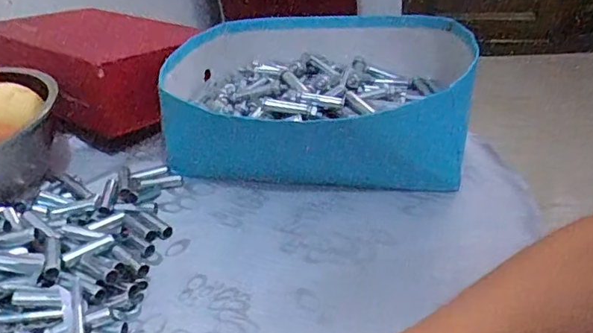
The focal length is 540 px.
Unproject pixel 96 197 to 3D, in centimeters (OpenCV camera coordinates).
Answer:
(-18.6, 2.9, 49.8)

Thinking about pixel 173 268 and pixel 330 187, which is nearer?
pixel 173 268

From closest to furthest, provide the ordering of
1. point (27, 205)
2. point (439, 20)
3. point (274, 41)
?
point (27, 205)
point (439, 20)
point (274, 41)

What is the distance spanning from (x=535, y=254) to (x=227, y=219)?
247 millimetres

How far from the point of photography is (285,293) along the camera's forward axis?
0.390 m

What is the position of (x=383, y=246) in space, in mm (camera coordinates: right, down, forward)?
(68, 63, 419)

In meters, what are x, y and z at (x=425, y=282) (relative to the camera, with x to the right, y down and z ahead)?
(0.093, 0.084, 0.389)

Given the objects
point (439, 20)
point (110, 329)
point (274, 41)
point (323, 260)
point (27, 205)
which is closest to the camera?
point (110, 329)

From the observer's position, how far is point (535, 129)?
0.456 m

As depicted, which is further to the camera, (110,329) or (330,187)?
(330,187)

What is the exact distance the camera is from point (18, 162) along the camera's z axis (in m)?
0.485

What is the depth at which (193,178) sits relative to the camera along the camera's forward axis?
20.69 inches

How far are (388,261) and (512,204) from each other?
0.425 feet

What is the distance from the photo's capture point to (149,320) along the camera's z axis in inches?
14.97

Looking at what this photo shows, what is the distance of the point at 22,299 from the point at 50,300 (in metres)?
0.019

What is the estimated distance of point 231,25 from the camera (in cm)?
61.5

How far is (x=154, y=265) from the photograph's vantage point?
428 millimetres

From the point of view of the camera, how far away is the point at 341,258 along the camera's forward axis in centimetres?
41.4

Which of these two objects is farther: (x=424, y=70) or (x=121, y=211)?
(x=424, y=70)

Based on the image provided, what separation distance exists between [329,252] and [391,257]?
0.048 metres

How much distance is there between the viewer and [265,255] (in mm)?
427

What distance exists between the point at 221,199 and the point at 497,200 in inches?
9.56

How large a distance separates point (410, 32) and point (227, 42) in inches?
8.24
